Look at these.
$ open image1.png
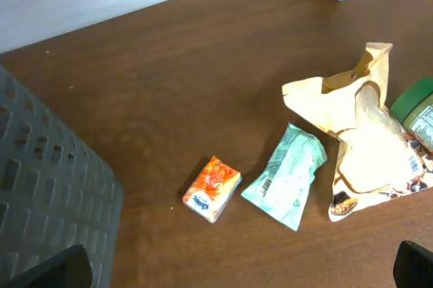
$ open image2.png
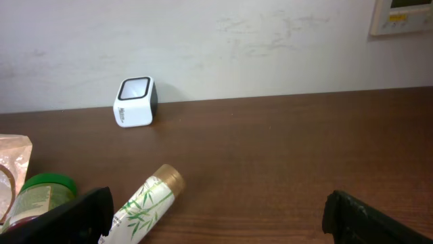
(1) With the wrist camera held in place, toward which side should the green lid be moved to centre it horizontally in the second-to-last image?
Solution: left
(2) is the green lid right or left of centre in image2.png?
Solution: left
